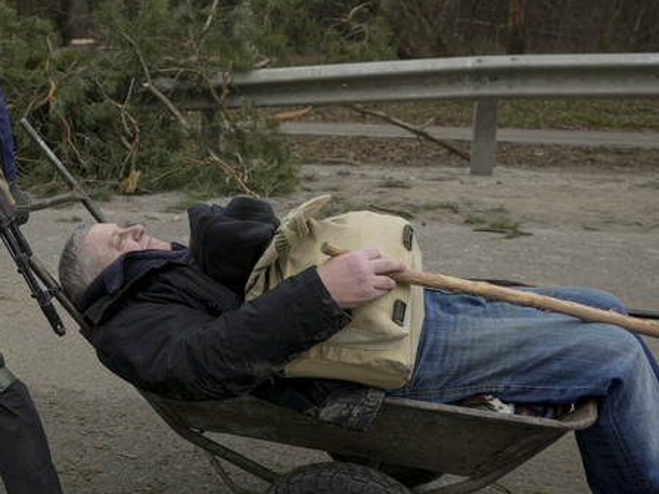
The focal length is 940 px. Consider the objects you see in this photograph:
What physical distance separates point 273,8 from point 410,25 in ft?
20.4

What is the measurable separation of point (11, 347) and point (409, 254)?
2.45 metres

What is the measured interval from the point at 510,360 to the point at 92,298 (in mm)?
1109

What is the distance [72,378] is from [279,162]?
349cm

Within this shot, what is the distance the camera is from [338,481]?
2.43m

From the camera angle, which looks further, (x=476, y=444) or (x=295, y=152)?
(x=295, y=152)

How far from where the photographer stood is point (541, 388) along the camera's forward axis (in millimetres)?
2434

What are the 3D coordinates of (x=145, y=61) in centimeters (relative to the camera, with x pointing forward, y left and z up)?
(710, 142, 144)

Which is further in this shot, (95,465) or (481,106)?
(481,106)

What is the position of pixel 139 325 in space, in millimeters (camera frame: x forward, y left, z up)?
(2396, 494, -204)

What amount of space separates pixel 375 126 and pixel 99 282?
9108mm

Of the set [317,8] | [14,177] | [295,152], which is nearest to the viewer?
[14,177]

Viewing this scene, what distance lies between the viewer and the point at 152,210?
6.41 m

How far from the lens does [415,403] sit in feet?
7.50

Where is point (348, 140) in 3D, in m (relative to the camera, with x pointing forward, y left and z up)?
(10.35, -0.19, 1.16)

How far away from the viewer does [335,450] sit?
2.60 meters

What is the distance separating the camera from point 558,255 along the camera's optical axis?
18.0 feet

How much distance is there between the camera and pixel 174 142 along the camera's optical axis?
7.19 metres

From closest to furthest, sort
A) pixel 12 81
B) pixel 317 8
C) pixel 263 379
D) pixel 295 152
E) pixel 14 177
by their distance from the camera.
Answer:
pixel 263 379
pixel 14 177
pixel 12 81
pixel 295 152
pixel 317 8

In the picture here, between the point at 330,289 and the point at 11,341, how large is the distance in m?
2.55

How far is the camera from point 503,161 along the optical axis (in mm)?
8927

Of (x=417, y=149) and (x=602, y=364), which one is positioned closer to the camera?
(x=602, y=364)

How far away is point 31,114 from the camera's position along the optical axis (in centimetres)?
696
